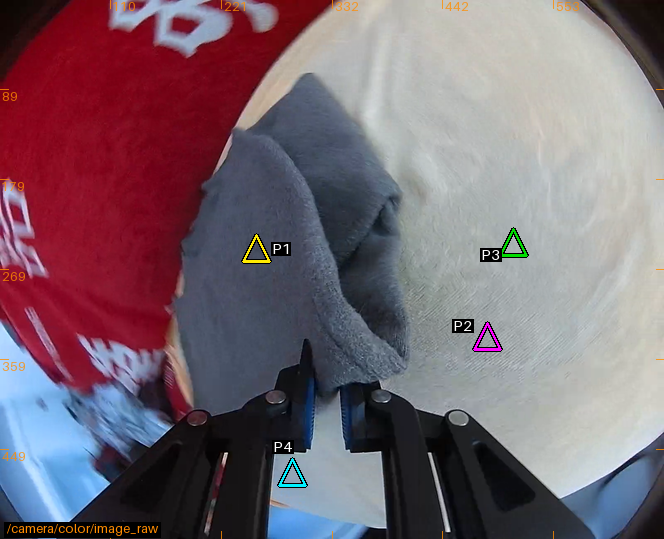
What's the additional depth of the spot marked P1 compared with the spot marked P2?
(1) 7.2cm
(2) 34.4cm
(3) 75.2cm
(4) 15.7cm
(1)
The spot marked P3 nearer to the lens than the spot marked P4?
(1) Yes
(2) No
(1)
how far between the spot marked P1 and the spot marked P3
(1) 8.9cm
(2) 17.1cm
(2)
